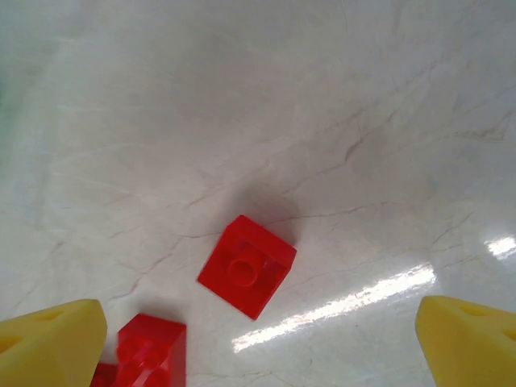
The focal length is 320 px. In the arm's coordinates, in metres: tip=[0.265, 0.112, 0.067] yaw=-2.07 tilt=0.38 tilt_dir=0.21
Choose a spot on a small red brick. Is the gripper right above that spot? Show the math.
Small red brick: at (246, 267)
Going straight down, the gripper lands at: (283, 263)
Offset right in the image ≈ -0.017 m
Offset up in the image ≈ -0.005 m
Image right, in the arm's axes = (cos(yaw), sin(yaw)) = (cos(-2.07), sin(-2.07)) = (-0.479, -0.878)
Image up, in the arm's axes = (-sin(yaw), cos(yaw)) = (0.878, -0.479)
Move = offset right * image right + offset up * image up = -0.017 * (-0.479, -0.878) + (-0.005) * (0.878, -0.479) = (0.004, 0.017) m
Target = tip + move = (0.265, 0.112) + (0.004, 0.017) = (0.269, 0.129) m
Distance to move = sqrt(0.004^2 + 0.017^2) = 0.017 m
Lined up (within 0.02 m)? 0.017 < 0.02, so yes
